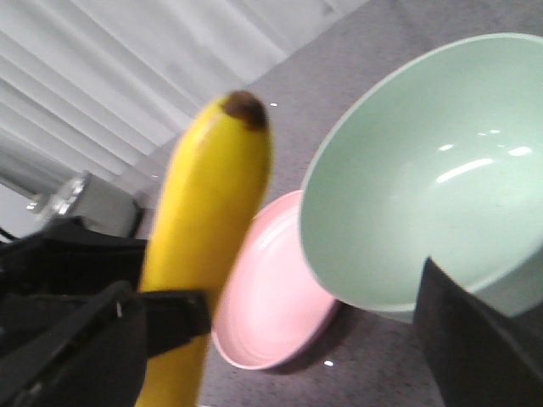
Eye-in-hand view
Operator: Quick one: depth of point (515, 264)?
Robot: Approx. 18.1 cm.
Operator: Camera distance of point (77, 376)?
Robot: Approx. 8.4 cm.
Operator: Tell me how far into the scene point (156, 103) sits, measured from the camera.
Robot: Approx. 105.6 cm.
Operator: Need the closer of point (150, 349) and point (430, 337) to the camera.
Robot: Point (430, 337).
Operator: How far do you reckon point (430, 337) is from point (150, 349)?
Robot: Approx. 10.9 cm.
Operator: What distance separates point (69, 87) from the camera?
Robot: Approx. 108.4 cm.
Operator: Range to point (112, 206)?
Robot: Approx. 91.4 cm.
